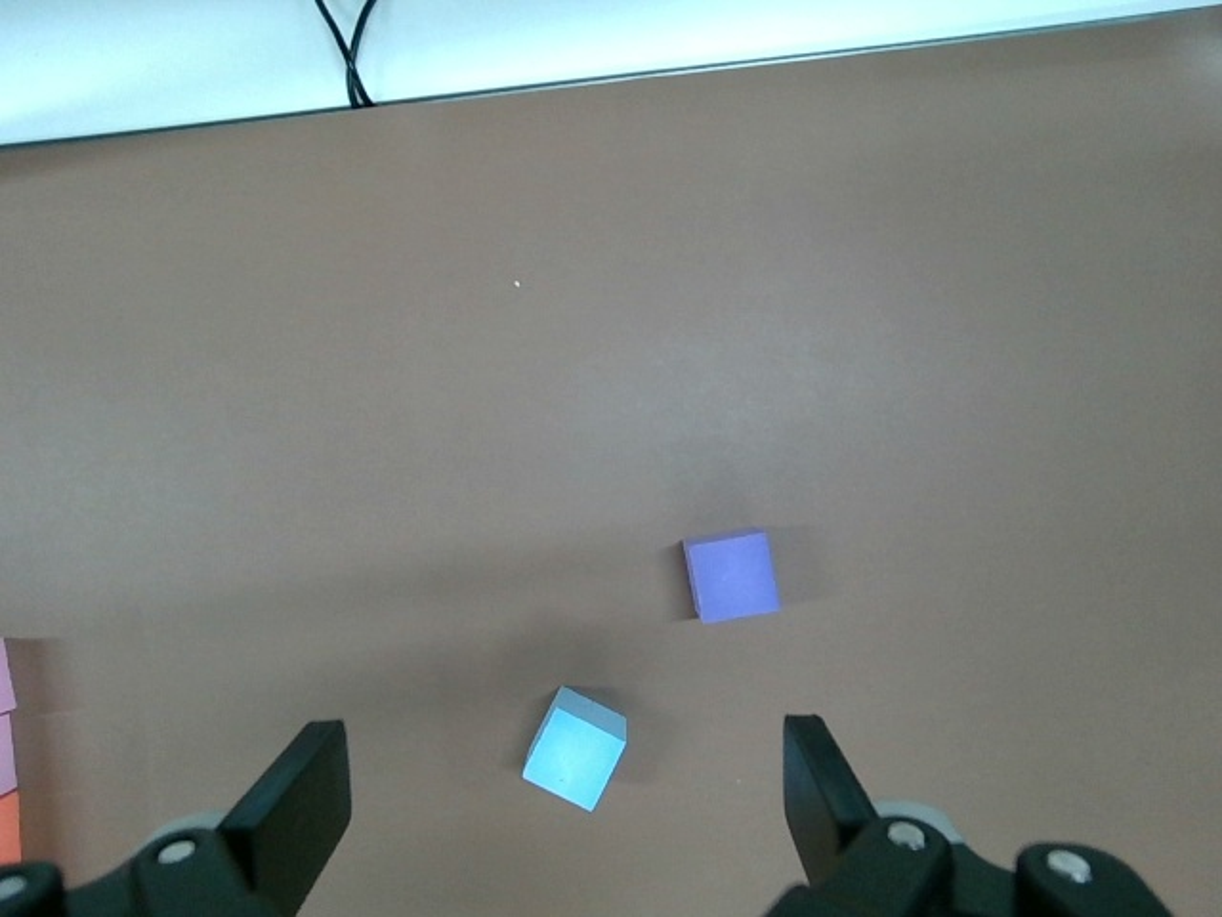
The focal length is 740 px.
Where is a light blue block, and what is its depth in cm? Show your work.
Position in the image: (579, 744)
Opposite edges: (554, 794), (598, 705)
Size in the image = sqrt((598 - 554)**2 + (794 - 705)**2) = 99 px
True size ~ 7.3 cm
Depth = focal length * true size / size in the image = 740 * 7.3 / 99 = 54.6 cm
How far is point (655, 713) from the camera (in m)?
0.61
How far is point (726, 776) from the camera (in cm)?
61.2
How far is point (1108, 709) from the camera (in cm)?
61.1
